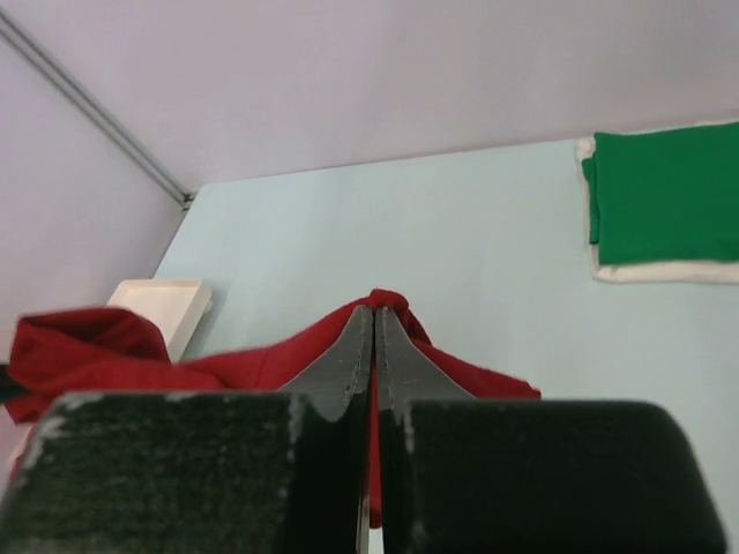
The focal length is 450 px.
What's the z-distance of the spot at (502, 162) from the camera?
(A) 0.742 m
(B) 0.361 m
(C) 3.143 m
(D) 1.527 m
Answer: A
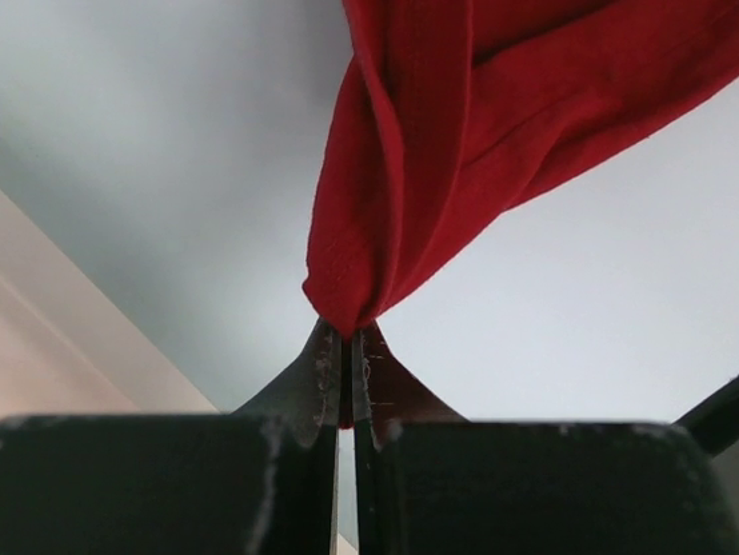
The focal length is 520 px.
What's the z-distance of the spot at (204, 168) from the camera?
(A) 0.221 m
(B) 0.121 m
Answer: A
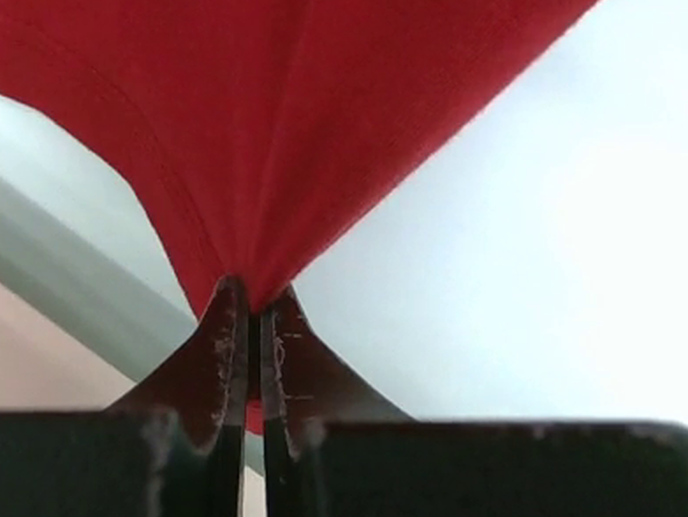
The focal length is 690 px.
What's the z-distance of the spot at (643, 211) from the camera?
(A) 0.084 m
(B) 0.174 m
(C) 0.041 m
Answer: B
